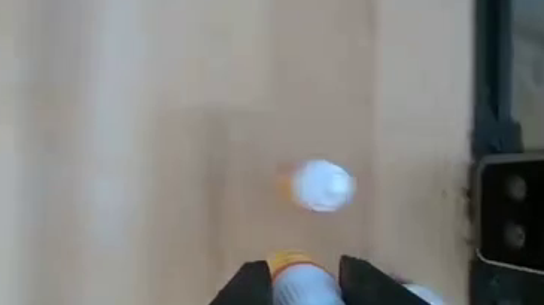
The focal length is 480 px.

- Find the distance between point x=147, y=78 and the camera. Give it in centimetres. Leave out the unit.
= 19.2
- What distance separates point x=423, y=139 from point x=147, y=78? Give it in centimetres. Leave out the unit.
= 11.9
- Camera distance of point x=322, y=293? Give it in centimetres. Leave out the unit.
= 9.1
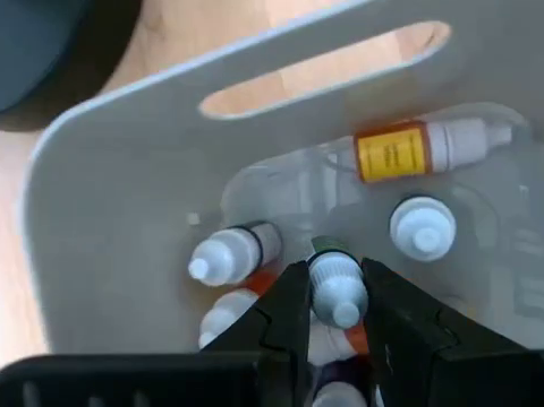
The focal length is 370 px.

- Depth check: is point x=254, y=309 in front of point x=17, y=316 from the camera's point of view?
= yes
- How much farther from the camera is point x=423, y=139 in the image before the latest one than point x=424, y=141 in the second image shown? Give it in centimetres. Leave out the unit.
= 10.3
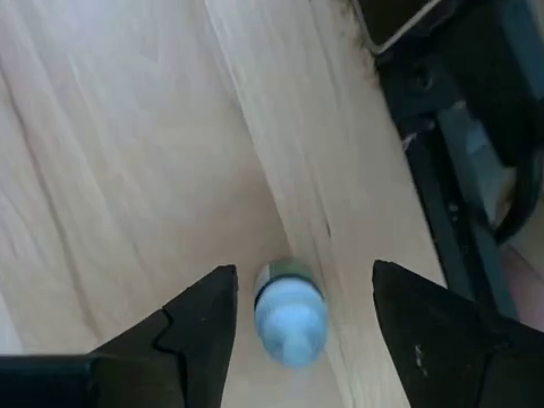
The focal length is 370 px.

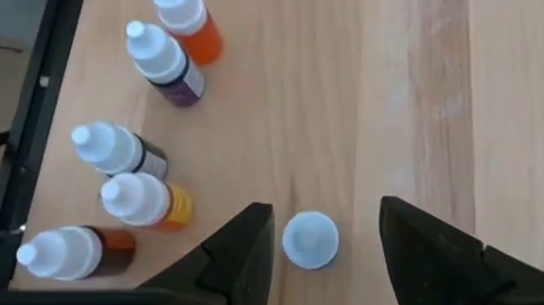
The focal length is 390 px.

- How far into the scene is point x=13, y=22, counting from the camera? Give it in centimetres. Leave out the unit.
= 115.5
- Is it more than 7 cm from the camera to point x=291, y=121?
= yes
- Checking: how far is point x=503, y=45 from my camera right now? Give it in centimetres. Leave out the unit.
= 15.9
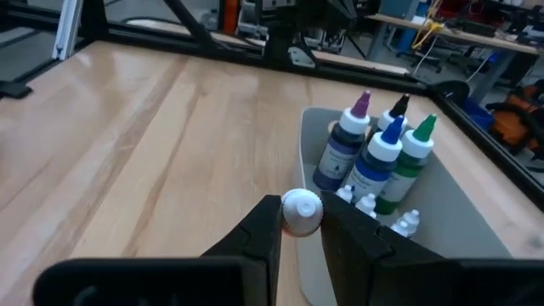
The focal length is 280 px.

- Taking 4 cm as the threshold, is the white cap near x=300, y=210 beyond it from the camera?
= yes
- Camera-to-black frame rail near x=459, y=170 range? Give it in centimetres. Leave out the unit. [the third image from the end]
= 11.9
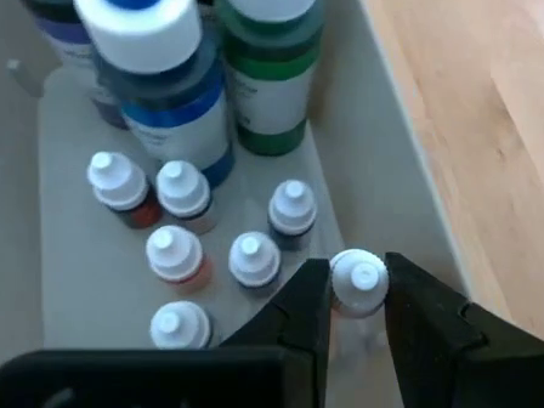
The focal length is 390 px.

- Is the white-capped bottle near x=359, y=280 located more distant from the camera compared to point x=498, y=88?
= no
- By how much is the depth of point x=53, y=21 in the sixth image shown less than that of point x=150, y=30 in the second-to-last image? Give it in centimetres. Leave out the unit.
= 44.5
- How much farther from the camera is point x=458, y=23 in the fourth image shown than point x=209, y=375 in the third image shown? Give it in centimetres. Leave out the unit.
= 9.0
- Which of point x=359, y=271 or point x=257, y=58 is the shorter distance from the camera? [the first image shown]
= point x=359, y=271
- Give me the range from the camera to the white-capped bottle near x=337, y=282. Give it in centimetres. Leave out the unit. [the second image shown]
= 8.7
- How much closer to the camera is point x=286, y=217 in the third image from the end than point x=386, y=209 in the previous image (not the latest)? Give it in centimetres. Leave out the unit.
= 14.4
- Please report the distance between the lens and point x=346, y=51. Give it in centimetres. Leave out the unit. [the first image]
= 20.8
